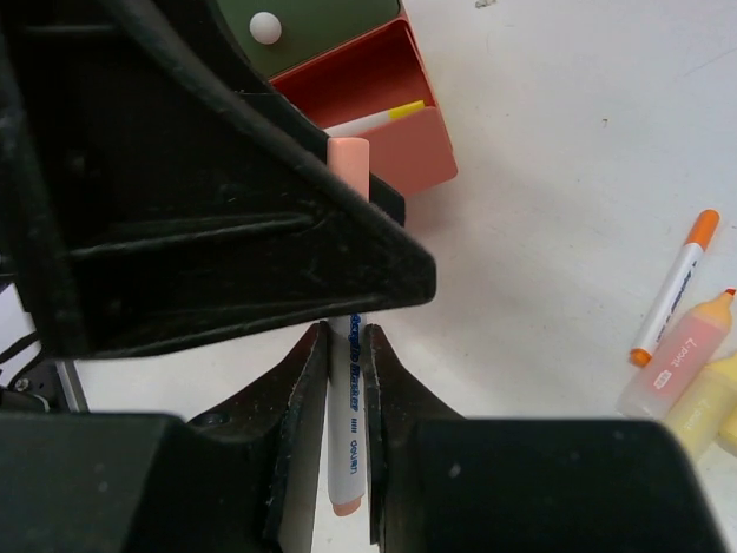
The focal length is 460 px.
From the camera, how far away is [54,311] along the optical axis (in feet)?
0.296

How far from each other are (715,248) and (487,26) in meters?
0.366

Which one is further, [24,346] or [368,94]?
[24,346]

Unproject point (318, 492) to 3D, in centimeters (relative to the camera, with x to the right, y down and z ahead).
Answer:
(-3.6, 15.6, 32.9)

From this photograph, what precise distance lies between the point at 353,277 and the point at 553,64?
17.78 inches

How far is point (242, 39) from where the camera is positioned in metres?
0.320

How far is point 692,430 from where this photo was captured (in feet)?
0.822

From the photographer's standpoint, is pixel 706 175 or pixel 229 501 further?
pixel 706 175

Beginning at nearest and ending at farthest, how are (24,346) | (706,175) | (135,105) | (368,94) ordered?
(135,105)
(706,175)
(368,94)
(24,346)

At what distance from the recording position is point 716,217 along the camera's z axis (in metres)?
0.312

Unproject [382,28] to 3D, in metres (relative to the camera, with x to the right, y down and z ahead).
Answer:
(0.010, -0.181, 0.338)

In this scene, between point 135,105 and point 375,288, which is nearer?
point 135,105

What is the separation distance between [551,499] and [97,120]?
10.0cm

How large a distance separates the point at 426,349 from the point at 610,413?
0.131 m

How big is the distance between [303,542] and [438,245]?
12.97 inches

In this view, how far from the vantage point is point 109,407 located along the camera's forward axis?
45.8cm

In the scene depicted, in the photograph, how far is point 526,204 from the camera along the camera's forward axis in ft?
1.272

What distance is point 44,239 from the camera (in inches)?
3.36

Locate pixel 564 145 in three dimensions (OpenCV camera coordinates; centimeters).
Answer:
(17.1, -11.4, 40.5)

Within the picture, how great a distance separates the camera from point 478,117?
18.29 inches

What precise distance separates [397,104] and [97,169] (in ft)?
1.095

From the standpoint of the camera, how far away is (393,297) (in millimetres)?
114

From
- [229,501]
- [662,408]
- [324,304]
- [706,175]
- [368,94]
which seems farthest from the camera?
[368,94]
